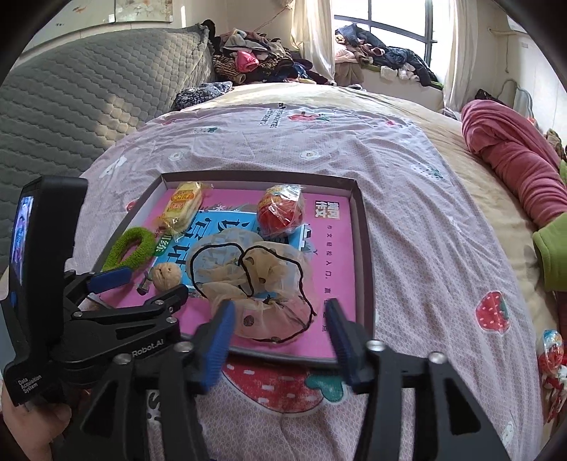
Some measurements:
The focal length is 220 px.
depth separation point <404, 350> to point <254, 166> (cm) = 17
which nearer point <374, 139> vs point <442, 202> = point <442, 202>
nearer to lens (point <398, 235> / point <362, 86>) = point <398, 235>
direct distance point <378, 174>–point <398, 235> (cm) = 13
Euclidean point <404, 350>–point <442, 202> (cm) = 26
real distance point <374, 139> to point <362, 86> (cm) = 224
